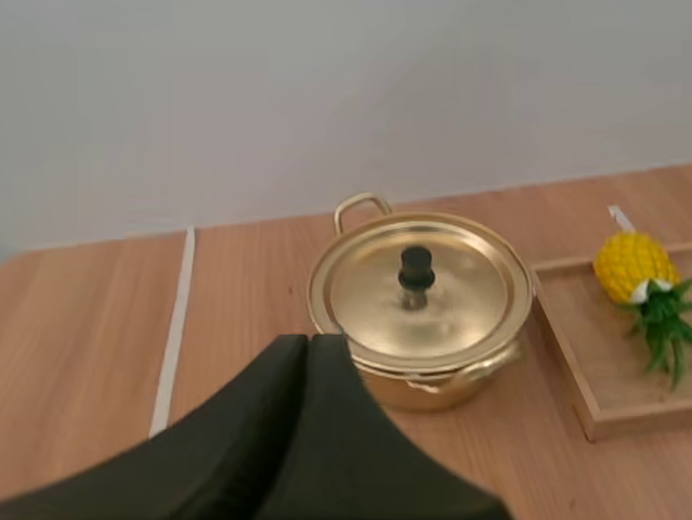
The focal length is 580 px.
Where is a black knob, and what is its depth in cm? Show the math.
Position in the image: (416, 275)
Edge pixels: (416, 245), (416, 291)
Apparent span = 291 - 245 = 46 px
True span ≈ 3.5 cm
Depth = focal length × true span / apparent span = 580 × 3.5 / 46 = 44.1 cm
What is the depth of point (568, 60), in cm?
56.3
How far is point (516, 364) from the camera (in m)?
0.465
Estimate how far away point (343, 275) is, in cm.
46.2
